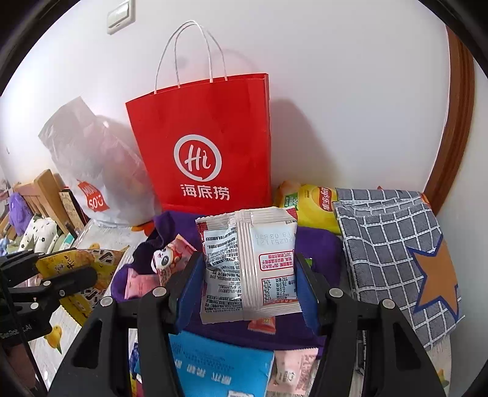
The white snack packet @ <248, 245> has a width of 5.2 cm.
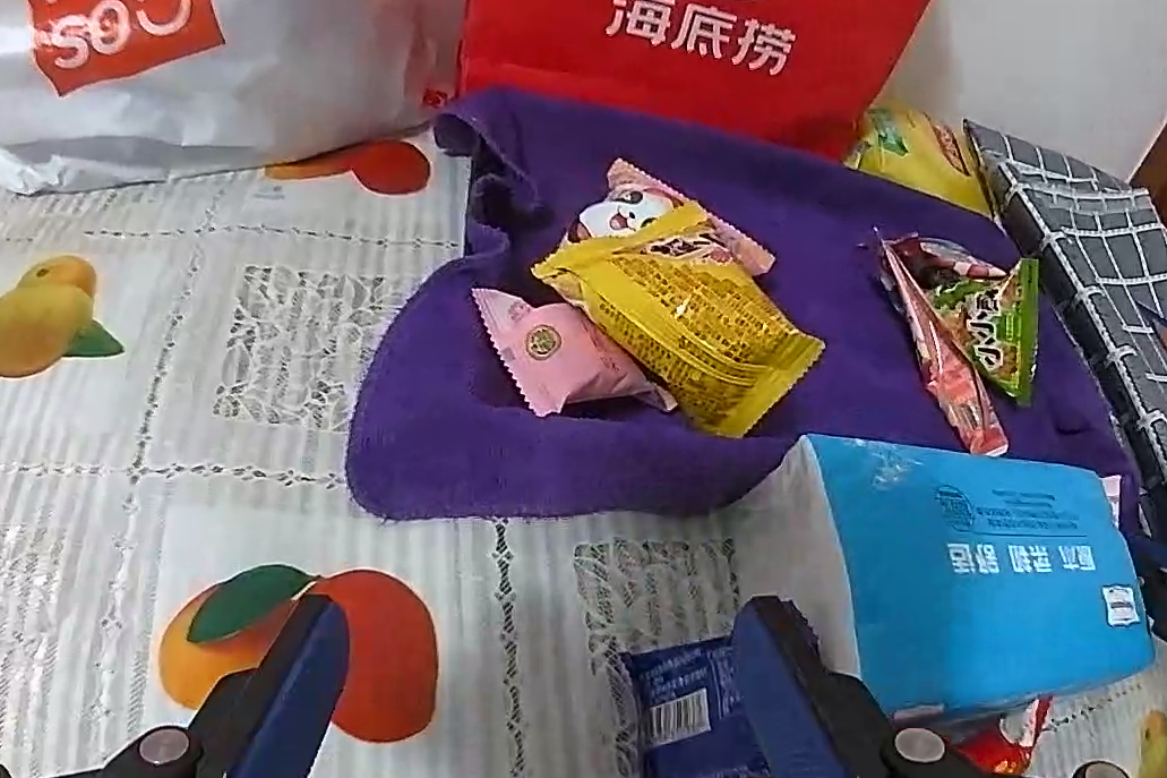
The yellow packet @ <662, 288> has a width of 4.5 cm.
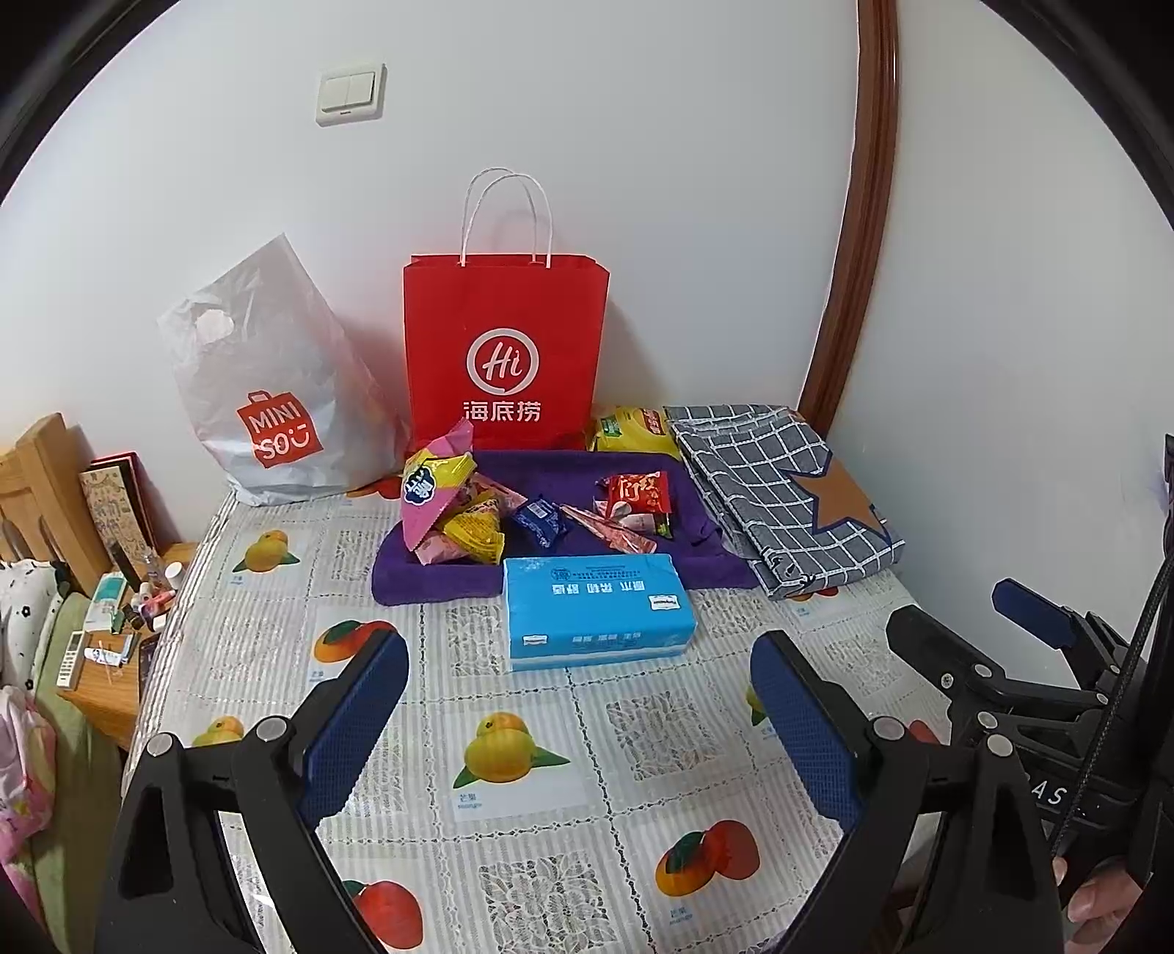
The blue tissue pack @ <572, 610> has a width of 9.2 cm.
